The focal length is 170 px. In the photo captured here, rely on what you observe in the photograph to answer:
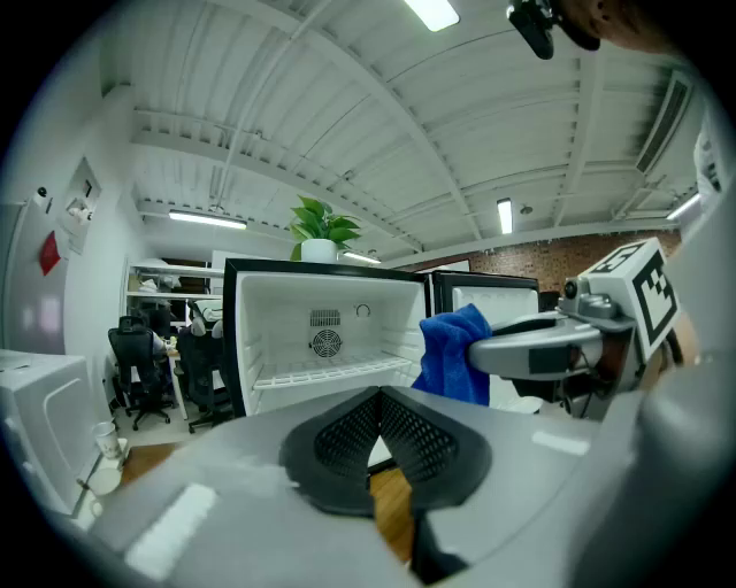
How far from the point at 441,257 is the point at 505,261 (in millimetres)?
1478

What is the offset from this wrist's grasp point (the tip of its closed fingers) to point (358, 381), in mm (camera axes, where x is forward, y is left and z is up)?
(410, 60, -211)

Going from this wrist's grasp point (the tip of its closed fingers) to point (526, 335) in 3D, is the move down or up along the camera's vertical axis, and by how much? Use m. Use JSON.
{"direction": "up", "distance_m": 0.026}

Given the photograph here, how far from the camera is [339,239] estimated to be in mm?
418

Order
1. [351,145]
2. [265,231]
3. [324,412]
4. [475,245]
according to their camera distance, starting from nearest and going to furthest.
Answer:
1. [324,412]
2. [351,145]
3. [265,231]
4. [475,245]

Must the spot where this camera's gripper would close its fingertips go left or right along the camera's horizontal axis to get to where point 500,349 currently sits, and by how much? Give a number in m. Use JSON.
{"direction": "right", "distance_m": 0.084}

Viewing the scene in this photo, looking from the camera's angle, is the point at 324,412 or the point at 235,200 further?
the point at 235,200

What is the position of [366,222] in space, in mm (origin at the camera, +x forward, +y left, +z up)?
(2973, 151, 1391)

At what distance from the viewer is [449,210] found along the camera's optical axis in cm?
269.5

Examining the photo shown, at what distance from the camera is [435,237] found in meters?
3.774

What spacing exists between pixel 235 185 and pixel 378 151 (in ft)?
6.693

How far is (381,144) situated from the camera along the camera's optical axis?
59.05 inches

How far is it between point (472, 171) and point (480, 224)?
1.486 metres

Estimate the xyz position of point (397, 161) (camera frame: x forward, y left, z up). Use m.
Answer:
(1.751, -0.271, 1.658)

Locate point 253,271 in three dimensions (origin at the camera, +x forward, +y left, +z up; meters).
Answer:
(0.243, 0.194, 0.044)

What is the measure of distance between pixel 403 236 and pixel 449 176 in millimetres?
1857

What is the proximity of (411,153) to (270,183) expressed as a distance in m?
1.888

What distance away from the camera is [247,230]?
2.804 metres

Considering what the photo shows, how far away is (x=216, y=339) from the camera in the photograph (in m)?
1.040

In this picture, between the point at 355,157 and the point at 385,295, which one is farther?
the point at 355,157

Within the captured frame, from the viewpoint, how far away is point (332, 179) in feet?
6.720

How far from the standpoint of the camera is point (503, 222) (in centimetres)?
226.1

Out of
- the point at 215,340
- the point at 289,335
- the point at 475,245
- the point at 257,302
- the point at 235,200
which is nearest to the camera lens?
the point at 257,302

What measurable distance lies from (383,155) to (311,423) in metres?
2.352

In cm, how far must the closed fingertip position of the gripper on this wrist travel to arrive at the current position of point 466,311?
8.6

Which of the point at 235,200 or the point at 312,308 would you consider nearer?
the point at 312,308

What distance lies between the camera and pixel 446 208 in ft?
8.628
